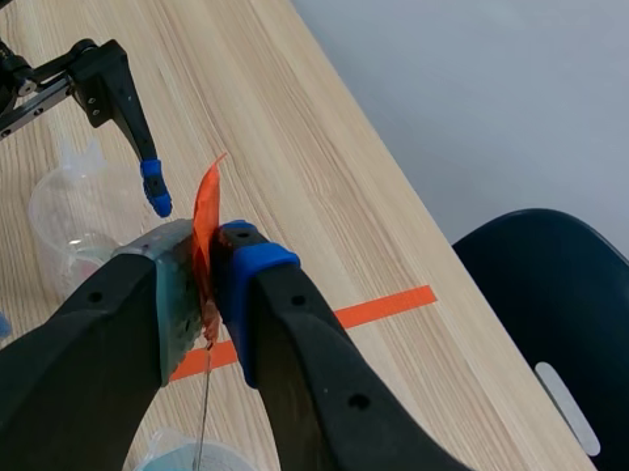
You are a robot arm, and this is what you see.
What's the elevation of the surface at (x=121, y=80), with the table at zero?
0.227 m
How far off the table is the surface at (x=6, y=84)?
0.216 m
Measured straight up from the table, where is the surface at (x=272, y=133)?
0.000 m
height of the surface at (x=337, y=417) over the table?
0.346 m
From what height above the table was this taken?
0.405 m
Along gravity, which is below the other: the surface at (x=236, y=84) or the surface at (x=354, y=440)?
The surface at (x=236, y=84)
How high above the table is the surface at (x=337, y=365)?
0.342 m
